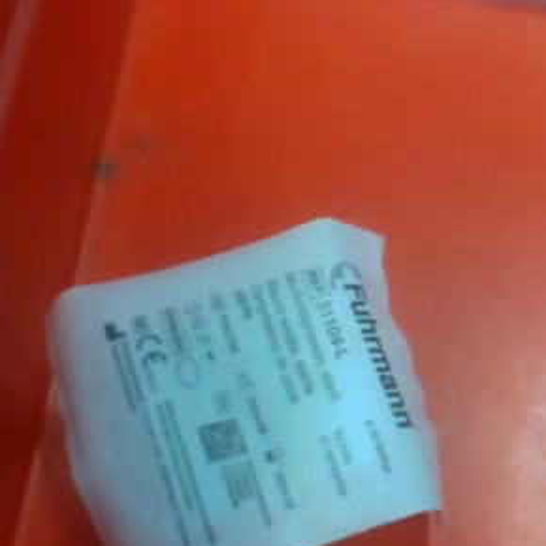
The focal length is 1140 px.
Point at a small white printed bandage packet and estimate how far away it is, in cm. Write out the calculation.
Location: (238, 388)
Endpoints: (70, 459), (412, 365)
Span in the image = √((412 - 70)² + (459 - 365)²) = 355 px
Real span ≈ 7.4 cm
Depth = focal length × real span / span in the image = 1140 × 7.4 / 355 = 23.8 cm
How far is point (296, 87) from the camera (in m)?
0.311
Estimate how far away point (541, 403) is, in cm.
27.1
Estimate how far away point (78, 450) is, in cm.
23.3
